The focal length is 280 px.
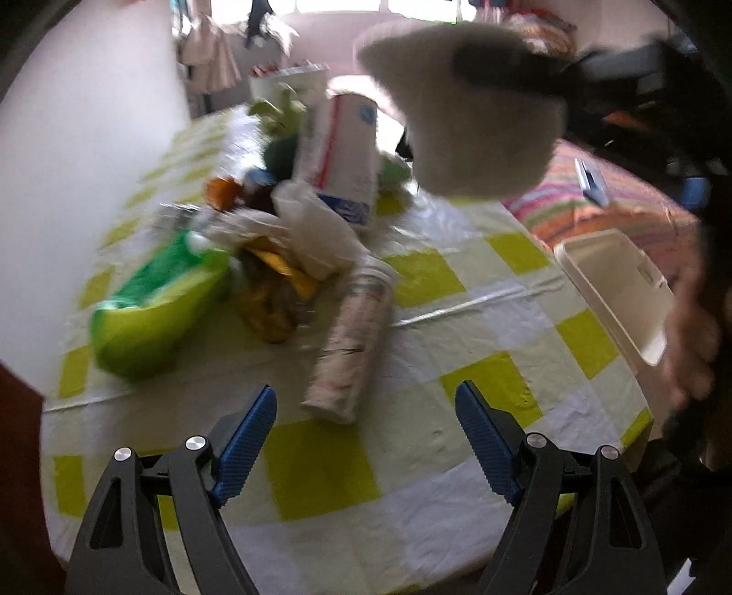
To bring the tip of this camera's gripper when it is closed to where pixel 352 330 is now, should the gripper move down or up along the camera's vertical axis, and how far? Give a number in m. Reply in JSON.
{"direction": "up", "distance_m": 0.024}

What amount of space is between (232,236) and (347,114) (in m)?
0.140

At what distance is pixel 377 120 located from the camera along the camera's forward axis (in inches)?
8.45

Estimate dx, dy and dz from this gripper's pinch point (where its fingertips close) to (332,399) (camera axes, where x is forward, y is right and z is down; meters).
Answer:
(0.002, -0.016, 0.009)

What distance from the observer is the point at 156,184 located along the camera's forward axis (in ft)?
1.179

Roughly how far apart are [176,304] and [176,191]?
30.5 cm

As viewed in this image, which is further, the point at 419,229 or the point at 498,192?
the point at 419,229

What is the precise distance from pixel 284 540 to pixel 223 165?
1.595 feet

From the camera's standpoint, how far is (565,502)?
108 millimetres

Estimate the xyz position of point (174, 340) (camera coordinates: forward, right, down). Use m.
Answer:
(0.159, -0.131, 0.021)

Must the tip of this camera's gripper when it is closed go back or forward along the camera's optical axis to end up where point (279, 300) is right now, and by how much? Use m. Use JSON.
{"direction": "forward", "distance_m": 0.023}

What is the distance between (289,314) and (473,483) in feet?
0.467

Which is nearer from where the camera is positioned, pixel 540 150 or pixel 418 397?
pixel 540 150

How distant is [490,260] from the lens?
232 mm

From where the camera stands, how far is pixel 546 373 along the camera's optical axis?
0.164m

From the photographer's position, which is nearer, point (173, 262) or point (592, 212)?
point (173, 262)

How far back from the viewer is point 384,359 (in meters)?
0.173

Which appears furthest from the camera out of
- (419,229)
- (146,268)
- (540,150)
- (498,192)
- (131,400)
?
(419,229)

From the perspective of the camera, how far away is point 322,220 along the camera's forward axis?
0.605ft

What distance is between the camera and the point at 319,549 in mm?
103

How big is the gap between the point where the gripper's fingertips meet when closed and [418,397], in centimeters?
4.5

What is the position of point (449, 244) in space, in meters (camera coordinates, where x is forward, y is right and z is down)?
(0.244, 0.076, -0.060)

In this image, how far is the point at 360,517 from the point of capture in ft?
0.380

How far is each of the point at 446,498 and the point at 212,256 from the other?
212mm

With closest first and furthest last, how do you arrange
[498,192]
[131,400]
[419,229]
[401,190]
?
[498,192]
[131,400]
[419,229]
[401,190]

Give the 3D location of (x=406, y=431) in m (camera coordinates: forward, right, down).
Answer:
(0.146, 0.022, 0.067)

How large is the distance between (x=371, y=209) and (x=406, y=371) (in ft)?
0.461
